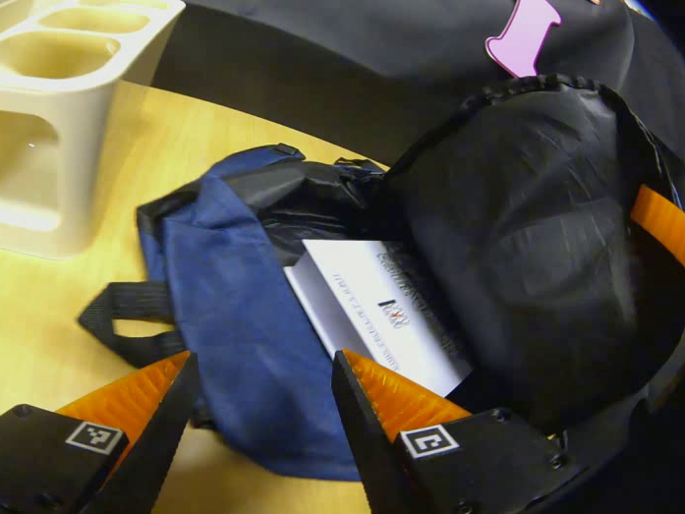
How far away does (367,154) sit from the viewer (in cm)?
61.6

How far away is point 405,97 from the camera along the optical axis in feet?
1.63

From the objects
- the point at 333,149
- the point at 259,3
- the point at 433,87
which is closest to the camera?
the point at 259,3

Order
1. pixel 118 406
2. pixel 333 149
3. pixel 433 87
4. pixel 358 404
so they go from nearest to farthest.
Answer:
1. pixel 118 406
2. pixel 358 404
3. pixel 433 87
4. pixel 333 149

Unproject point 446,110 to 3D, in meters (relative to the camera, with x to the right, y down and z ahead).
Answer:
(0.223, -0.315, 0.531)

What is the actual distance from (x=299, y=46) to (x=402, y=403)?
20.33 inches

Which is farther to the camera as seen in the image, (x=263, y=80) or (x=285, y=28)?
(x=263, y=80)

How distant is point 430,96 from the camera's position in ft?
1.64

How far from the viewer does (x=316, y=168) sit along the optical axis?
0.28m

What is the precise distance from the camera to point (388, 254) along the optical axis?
268mm

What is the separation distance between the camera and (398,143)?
1.970 feet

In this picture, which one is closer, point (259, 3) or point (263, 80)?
point (259, 3)

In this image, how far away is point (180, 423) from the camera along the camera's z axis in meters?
0.09

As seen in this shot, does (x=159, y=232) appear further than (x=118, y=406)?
Yes

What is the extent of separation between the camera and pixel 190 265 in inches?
7.72

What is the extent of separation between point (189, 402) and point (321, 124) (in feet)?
1.79

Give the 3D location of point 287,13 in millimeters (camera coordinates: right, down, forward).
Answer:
(-56, -417, 329)

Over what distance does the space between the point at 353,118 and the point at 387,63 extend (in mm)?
140

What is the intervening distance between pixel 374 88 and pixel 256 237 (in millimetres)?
413

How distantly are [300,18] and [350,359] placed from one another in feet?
1.67

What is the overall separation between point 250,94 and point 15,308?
0.49 meters

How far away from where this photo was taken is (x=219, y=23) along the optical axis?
1.019ft

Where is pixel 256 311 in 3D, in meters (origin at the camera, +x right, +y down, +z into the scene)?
(-0.058, 0.043, 0.207)
